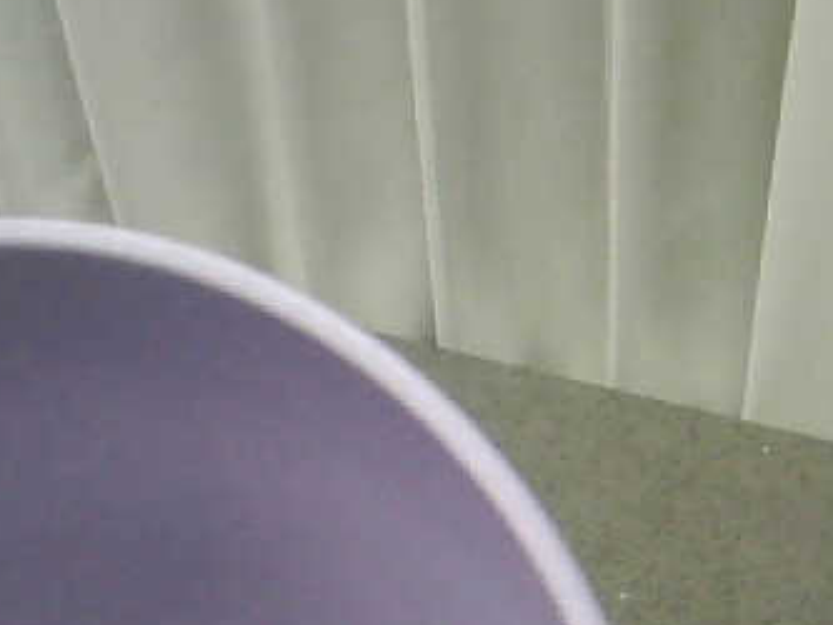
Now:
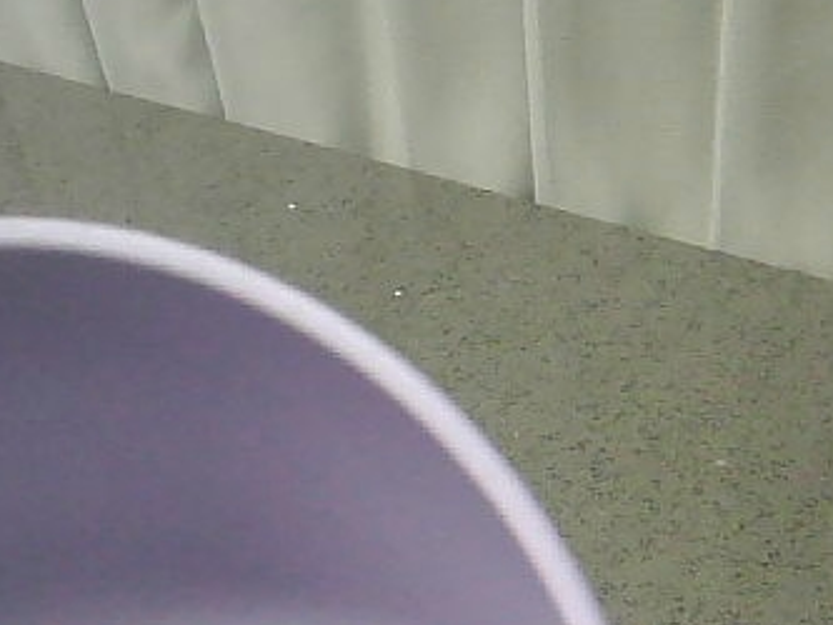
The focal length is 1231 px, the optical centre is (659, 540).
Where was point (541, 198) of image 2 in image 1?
[443, 341]
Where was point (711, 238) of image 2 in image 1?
[610, 378]
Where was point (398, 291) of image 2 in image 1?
hidden
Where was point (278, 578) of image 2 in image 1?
moved
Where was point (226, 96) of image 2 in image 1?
hidden
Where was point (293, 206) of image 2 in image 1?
hidden
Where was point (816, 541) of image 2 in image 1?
out of view
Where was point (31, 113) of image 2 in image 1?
out of view
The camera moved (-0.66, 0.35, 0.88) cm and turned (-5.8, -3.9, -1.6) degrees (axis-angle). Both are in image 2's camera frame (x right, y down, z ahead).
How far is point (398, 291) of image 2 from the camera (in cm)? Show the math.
In image 1: hidden, so can't triangulate
Depth ≈ 76.8 cm
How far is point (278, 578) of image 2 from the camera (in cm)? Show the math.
In image 1: it moved, so can't triangulate
Depth ≈ 15.4 cm
